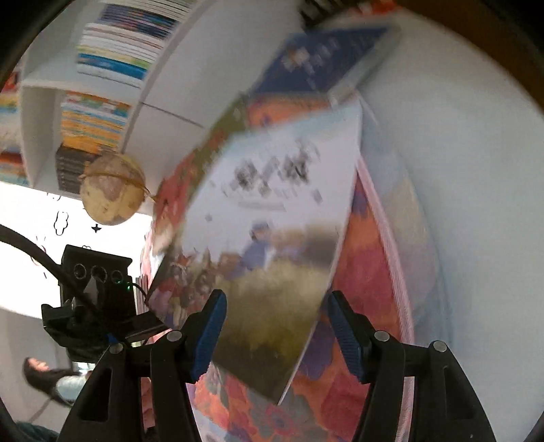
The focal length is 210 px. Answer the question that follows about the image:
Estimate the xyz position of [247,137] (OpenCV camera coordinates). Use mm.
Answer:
(-34, -127, 235)

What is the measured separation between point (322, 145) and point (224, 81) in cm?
33.4

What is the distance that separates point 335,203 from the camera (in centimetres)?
13.7

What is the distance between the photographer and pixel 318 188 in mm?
147

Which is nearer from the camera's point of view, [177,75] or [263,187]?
[263,187]

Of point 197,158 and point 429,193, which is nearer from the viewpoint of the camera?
point 429,193

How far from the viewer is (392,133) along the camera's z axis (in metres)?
0.118

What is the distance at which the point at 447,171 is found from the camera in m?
0.092

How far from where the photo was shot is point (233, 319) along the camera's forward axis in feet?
0.465

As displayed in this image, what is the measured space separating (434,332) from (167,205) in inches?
19.58

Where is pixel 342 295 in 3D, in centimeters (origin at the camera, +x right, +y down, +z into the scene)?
(3.6, 3.0, 10.6)

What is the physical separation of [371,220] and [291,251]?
0.057 m

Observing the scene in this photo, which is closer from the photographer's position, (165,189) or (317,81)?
(317,81)

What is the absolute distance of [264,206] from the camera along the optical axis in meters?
0.169

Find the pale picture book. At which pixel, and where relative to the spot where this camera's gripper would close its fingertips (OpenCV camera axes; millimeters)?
[272, 238], offset (-3, -38, 24)

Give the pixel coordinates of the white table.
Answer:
[459, 170]

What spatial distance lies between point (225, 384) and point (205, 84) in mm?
516

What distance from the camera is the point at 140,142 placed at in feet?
1.379

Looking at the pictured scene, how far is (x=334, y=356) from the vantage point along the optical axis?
0.121 metres
